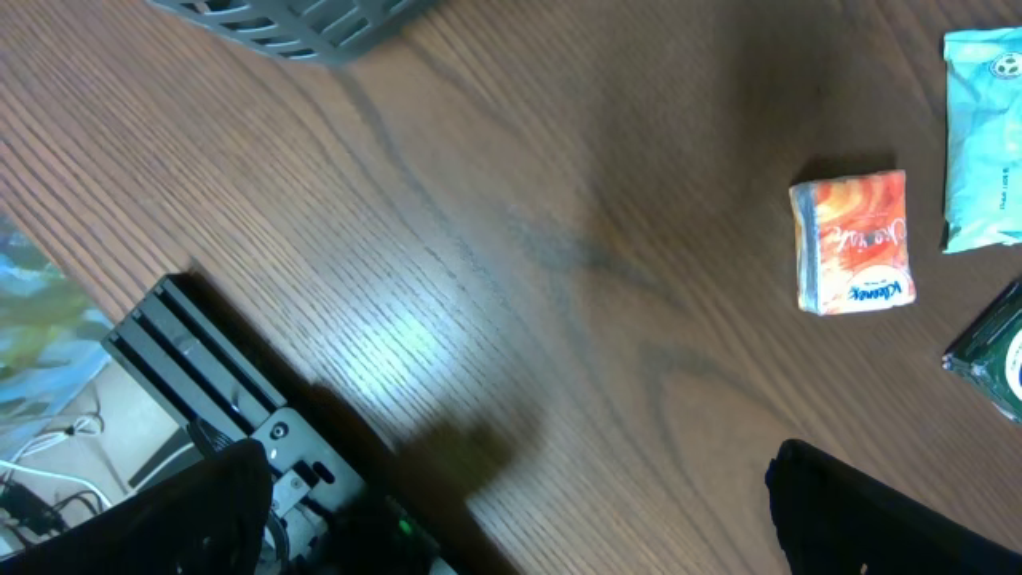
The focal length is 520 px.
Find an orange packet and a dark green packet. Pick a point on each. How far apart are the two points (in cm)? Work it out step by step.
Orange packet: at (850, 210), depth: about 26.9 cm
Dark green packet: at (984, 352), depth: about 28.7 cm
Difference in the image plane: about 11.6 cm
Depth difference = 28.7 - 26.9 = 1.8 cm
Total distance = sqrt(difference in the image plane^2 + depth difference^2) = sqrt(11.6^2 + 1.8^2) = 11.7 cm
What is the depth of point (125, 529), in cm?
6.3
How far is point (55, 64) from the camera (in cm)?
31.8
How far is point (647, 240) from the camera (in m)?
0.308
